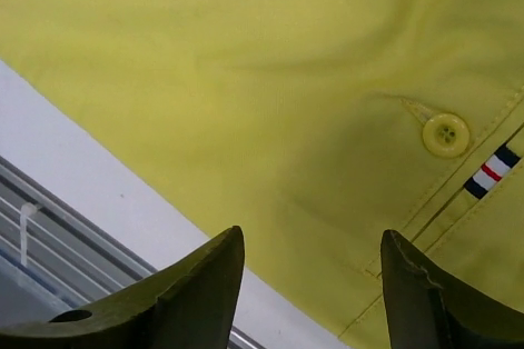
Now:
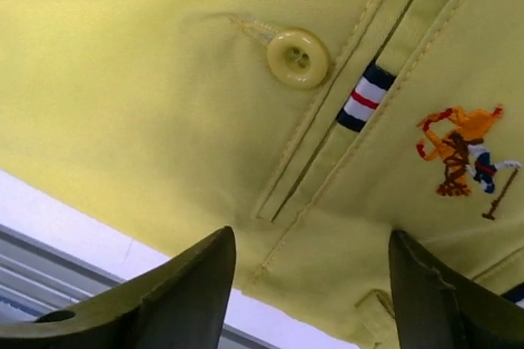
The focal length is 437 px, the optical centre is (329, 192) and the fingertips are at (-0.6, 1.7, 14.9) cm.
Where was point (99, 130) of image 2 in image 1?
[260, 172]
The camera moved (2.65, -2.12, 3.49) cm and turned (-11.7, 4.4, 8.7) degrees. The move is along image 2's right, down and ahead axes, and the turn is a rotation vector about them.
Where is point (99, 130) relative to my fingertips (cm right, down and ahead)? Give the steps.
Same point in image 1: (260, 172)
Lens distortion: small
With the camera's turn undone = (260, 172) rotated by (11.7, -4.4, -8.7) degrees = (213, 94)
Disparity in x = 213 - 99 = 114 px
Pixels from centre = 213 - 329 = -116 px
Depth = (focal length · move right - pixels from centre · move ahead) / disparity = (437 · 2.65 - (-116) · 3.49) / 114 = (1158.05 - (-404.84)) / 114 = 1562.89 / 114 = 13.7 cm
Right of the camera = (x - centre x) · depth / focal length = (99 - 329) · 13.7 / 437 = -7.2 cm
Down from the camera = (y - centre y) · depth / focal length = (130 - 192) · 13.7 / 437 = -1.9 cm
Offset = (right, down, depth) - fingertips = (-7.2, -1.9, 13.7) - (-0.6, 1.7, 14.9) = (-6.6, -3.6, -1.2) cm
Between the fingers? no
